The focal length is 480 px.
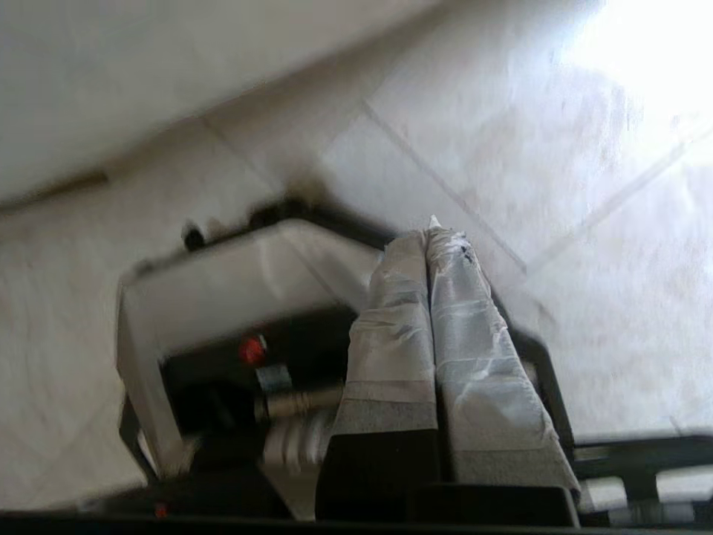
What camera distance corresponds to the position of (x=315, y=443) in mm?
425

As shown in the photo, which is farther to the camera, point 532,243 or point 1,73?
point 532,243

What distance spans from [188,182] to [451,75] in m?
0.433

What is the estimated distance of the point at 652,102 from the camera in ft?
1.827

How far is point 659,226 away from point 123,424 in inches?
30.52

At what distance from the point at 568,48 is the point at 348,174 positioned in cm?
32.7

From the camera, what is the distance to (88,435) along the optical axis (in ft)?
3.381

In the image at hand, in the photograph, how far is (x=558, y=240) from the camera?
2.115 ft

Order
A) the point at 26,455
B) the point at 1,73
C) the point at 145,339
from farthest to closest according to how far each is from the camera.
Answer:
the point at 26,455 → the point at 145,339 → the point at 1,73

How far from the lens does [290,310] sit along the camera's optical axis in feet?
1.679

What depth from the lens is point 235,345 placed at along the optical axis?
548mm

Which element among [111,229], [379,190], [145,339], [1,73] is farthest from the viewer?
[111,229]

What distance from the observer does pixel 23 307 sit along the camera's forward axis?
0.948m

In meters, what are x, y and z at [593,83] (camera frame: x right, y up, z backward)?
(0.293, 0.226, -0.568)

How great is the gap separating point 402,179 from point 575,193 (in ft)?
0.770

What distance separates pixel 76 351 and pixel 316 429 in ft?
2.375

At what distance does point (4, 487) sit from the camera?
1.176m

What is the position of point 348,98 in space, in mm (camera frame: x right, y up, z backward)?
(-9, 231, -656)

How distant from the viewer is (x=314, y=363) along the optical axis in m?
0.533

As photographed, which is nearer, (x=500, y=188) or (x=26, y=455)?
(x=500, y=188)

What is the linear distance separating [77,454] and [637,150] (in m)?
1.204

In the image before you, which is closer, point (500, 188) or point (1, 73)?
point (1, 73)

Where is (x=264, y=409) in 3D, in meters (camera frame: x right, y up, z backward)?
(-0.108, -0.168, -0.574)
